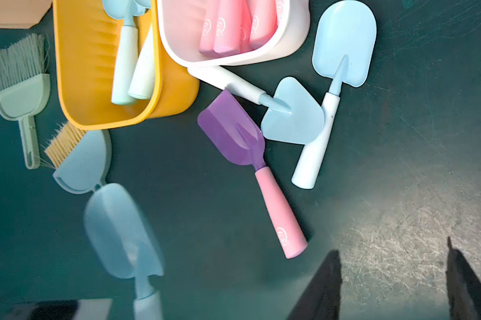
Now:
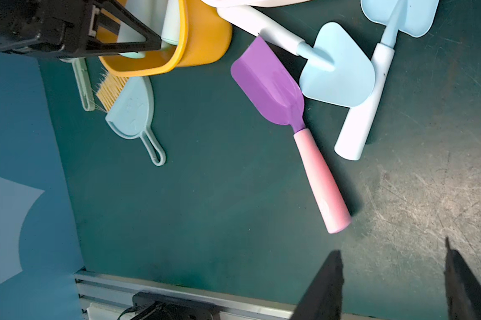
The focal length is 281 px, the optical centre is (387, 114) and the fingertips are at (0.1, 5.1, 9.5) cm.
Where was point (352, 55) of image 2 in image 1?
[306, 102]
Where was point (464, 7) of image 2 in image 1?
[390, 64]
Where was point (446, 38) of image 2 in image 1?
[378, 87]
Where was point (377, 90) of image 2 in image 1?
[327, 129]
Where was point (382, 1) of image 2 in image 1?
[329, 61]
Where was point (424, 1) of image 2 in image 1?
[360, 60]
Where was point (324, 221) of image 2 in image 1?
[283, 249]
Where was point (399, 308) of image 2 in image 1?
out of view
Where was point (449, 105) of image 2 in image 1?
[383, 138]
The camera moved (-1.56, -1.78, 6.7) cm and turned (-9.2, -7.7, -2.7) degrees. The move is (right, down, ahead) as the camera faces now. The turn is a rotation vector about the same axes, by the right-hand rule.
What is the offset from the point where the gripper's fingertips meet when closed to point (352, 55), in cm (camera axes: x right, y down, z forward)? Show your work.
Match in image 1: (306, 102)
Lens distortion: small
With the camera's turn undone = (306, 102) rotated by (9.2, 7.7, 2.7) degrees = (346, 54)
Parallax in x = 346 - 352 = -6 px, too small to triangulate
Depth by eye: about 26.1 cm
Right of the camera: about -3.2 cm
Down from the camera: about -5.2 cm
Offset = (right, down, depth) - fingertips = (-3.2, -5.2, 26.1) - (0.1, 5.1, 9.5) = (-3.3, -10.3, 16.6) cm
Between the fingers? no
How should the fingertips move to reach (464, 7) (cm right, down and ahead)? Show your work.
Match in image 1: (390, 64)
Lens distortion: small
With the camera's turn undone = (390, 64) rotated by (9.2, 7.7, 2.7) degrees = (433, 16)
Parallax in x = 433 - 464 = -31 px
Pixels from centre = 433 - 387 = 46 px
Depth = (focal length * move right - pixels from centre * move ahead) / parallax = (281 * (-1.56) - 46 * 6.7) / (-31) = (-438.36 - 308.2) / (-31) = -746.56 / (-31) = 24.1 cm
Right of the camera: about 6.6 cm
Down from the camera: about -8.6 cm
Offset = (right, down, depth) - fingertips = (6.6, -8.6, 24.1) - (0.1, 5.1, 9.5) = (6.5, -13.7, 14.6) cm
Between the fingers? no
